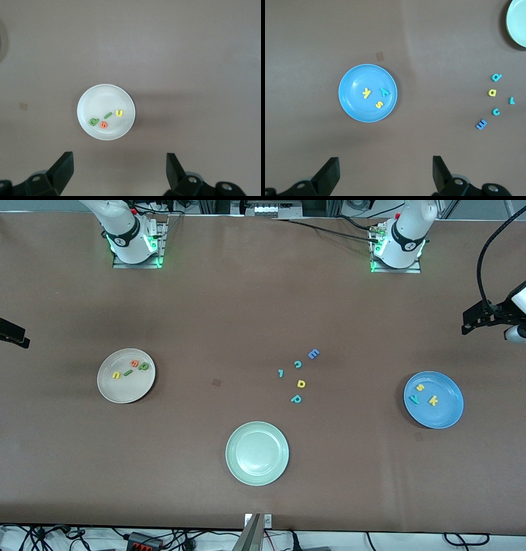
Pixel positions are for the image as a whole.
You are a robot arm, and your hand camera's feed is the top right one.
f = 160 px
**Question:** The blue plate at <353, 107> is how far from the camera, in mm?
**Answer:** 552

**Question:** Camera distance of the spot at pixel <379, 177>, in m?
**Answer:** 0.598

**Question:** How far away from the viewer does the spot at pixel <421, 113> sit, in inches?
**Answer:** 22.4

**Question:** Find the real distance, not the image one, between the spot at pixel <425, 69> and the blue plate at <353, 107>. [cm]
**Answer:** 28.4

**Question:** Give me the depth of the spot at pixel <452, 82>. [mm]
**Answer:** 558

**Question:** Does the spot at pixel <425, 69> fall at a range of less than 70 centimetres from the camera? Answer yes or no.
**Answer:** yes

